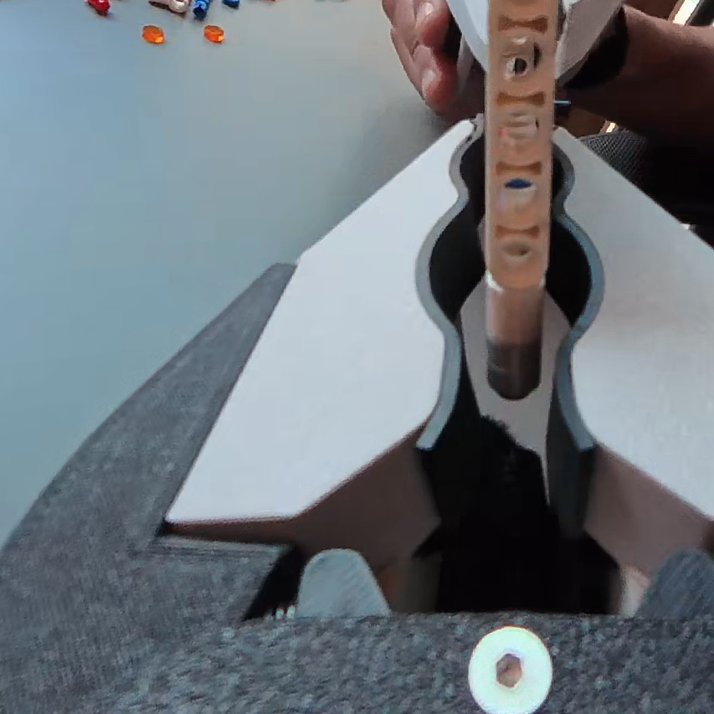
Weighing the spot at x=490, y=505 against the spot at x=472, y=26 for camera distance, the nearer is the spot at x=472, y=26.
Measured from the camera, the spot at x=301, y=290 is 9.6 centimetres away.
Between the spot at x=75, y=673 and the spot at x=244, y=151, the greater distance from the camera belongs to the spot at x=244, y=151.
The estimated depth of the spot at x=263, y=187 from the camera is 24.8 centimetres.
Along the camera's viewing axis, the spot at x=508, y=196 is 8.0 centimetres out.
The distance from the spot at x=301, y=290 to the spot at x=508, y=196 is 3.2 centimetres.
